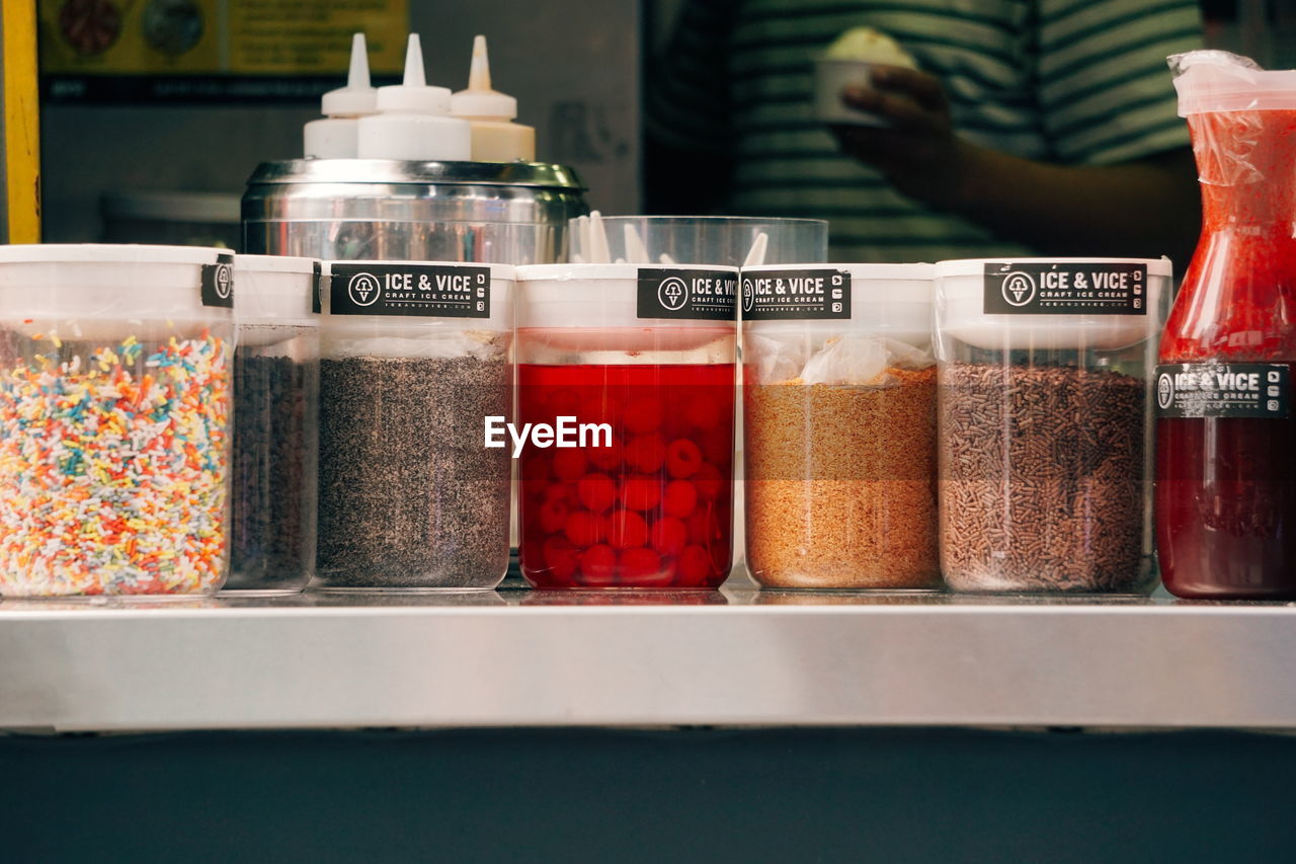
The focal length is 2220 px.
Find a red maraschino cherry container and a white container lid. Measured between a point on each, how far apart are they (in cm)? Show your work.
Red maraschino cherry container: pixel (625, 425), depth ~ 115.5 cm
White container lid: pixel (1047, 324), depth ~ 112.5 cm
Gap across the image ~ 22.0 cm
Depth gap = 115.5 - 112.5 = 3.0 cm
Straight-line distance = sqrt(gap across the image**2 + depth gap**2) = sqrt(22.0**2 + 3.0**2) = 22.2 cm
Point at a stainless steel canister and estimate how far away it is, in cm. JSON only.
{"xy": [411, 209], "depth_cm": 122.2}
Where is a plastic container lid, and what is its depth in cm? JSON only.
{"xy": [980, 263], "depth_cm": 112.9}
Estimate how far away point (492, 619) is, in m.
1.04
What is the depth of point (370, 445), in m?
1.13
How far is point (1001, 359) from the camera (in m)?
1.13
